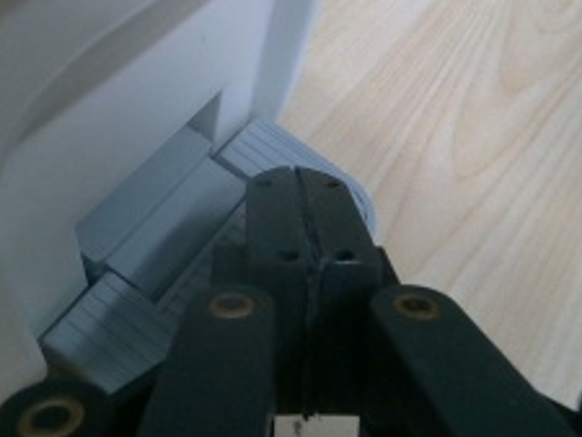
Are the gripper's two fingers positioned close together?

Yes, they are.

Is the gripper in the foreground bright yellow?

No, it is black.

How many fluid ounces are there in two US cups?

There are 16 US fluid ounces in two US cups.

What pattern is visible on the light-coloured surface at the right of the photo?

The surface shows a flowing wood-grain pattern.

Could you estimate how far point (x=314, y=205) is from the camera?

3.6 inches

